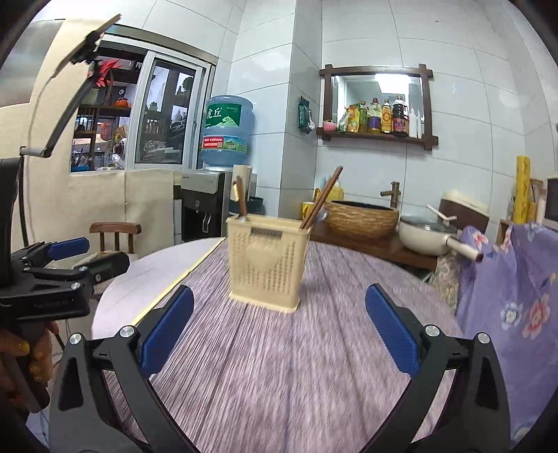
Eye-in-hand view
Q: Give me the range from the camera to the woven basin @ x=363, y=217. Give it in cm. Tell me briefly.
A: 85.7 cm or so.
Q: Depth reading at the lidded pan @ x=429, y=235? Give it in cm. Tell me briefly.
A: Roughly 67.1 cm from the viewpoint.
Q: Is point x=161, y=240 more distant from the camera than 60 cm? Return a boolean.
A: True
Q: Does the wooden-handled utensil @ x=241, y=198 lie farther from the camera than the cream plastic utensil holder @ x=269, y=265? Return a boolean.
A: True
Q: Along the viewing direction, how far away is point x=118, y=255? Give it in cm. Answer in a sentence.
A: It's 13.7 cm away.
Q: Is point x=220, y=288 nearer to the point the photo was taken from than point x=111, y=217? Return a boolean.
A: True
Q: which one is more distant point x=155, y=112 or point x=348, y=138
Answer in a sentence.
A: Point x=348, y=138 is further away.
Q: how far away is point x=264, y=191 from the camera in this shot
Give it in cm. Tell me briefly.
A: 115.5 cm, roughly.
